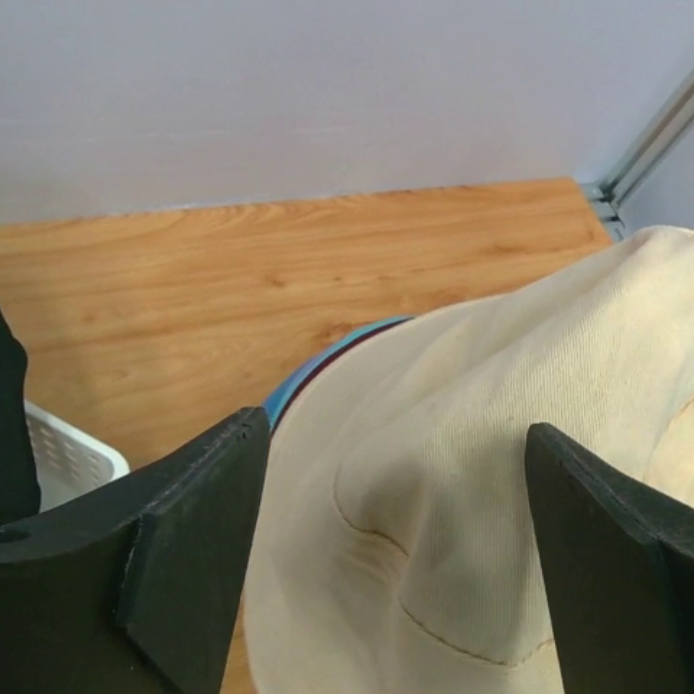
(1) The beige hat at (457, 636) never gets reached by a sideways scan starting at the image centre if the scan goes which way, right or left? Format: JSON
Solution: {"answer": "left"}
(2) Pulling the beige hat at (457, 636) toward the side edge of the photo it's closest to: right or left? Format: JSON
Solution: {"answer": "right"}
